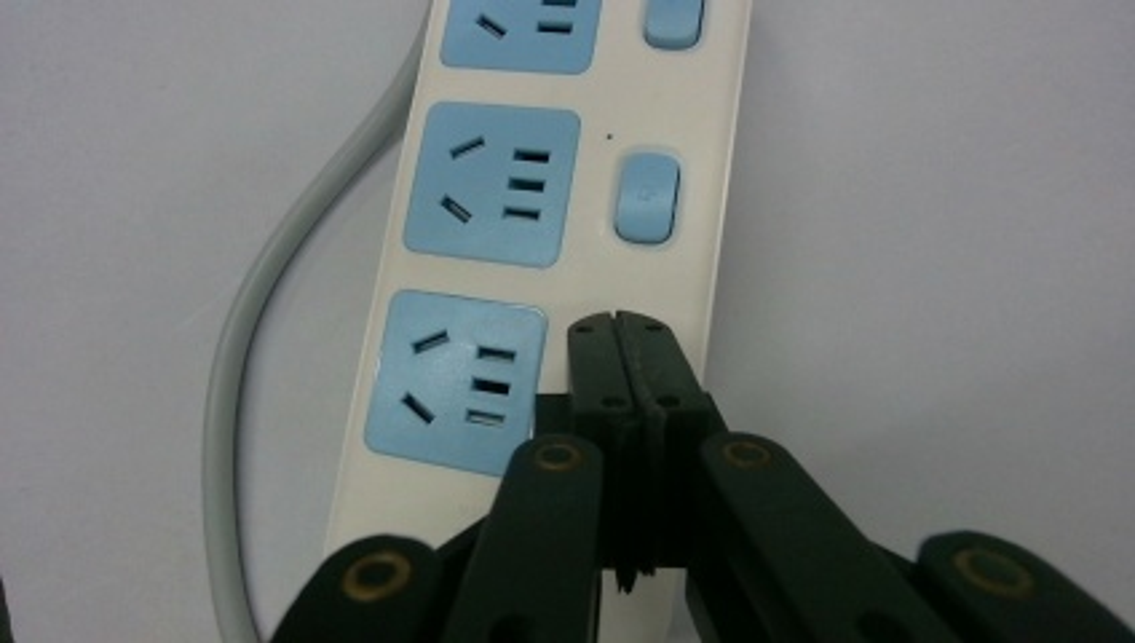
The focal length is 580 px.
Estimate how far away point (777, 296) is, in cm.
13.8
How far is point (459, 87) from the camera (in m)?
0.127
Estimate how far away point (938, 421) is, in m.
0.128
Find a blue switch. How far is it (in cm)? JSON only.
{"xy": [649, 183], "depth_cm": 11.5}
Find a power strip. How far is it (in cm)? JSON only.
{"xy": [558, 207], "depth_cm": 11.9}
